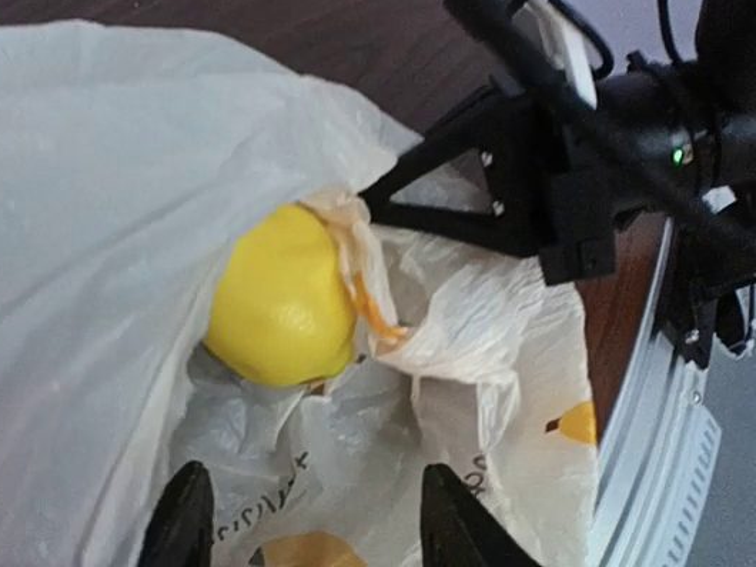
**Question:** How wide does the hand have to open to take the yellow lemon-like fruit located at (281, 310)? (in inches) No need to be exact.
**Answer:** 2 inches

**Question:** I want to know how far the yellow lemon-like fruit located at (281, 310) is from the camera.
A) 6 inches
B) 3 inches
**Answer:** A

